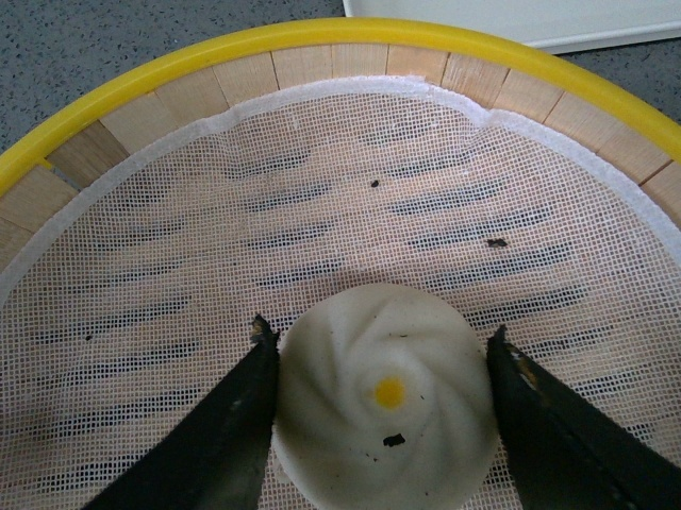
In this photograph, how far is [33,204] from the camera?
0.385ft

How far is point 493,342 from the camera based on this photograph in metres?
0.091

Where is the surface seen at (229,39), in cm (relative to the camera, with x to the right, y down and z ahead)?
(-3.1, -6.2, 11.9)

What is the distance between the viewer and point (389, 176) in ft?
0.468

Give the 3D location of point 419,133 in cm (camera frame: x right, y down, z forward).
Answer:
(2.6, -4.3, 14.1)

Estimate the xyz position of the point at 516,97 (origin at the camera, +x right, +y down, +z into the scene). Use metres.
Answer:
(0.052, -0.049, 0.125)

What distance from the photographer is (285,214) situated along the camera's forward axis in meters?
0.139

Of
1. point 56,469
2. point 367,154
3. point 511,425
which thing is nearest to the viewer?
point 511,425

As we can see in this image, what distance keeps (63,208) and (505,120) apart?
137 mm

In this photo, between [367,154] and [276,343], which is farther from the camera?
[367,154]

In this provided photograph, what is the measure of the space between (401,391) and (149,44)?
20.7cm

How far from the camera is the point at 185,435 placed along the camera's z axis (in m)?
0.067

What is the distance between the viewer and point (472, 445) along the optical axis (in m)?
0.085

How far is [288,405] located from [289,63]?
0.315ft

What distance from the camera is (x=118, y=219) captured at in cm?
13.4

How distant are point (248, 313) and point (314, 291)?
0.070 ft

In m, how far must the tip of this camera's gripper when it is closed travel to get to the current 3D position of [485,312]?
0.044

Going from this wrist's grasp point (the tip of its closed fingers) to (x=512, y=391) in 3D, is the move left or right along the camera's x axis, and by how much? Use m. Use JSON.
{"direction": "right", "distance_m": 0.024}

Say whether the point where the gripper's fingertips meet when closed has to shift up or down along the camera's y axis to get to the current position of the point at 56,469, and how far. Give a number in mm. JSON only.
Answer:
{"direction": "down", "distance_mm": 34}

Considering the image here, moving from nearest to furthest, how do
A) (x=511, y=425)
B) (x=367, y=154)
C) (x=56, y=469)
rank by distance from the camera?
(x=511, y=425) → (x=56, y=469) → (x=367, y=154)

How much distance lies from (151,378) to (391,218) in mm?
87

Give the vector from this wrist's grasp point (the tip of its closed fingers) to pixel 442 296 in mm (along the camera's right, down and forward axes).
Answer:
(22, -10, 28)

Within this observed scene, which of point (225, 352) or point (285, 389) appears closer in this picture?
point (285, 389)

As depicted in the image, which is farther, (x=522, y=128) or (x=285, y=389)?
(x=522, y=128)

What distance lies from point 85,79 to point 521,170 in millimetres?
198

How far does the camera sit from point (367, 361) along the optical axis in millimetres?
89

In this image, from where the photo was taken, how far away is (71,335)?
0.125 meters
